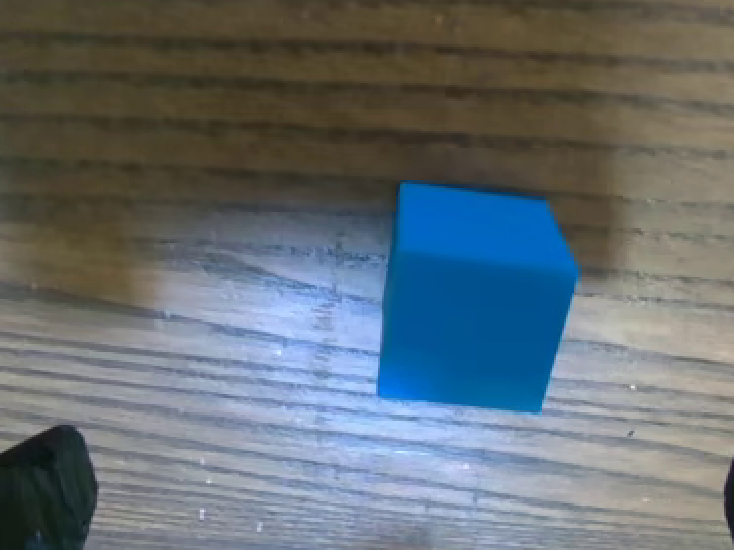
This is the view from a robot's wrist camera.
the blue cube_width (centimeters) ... 2.7
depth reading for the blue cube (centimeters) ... 9.5
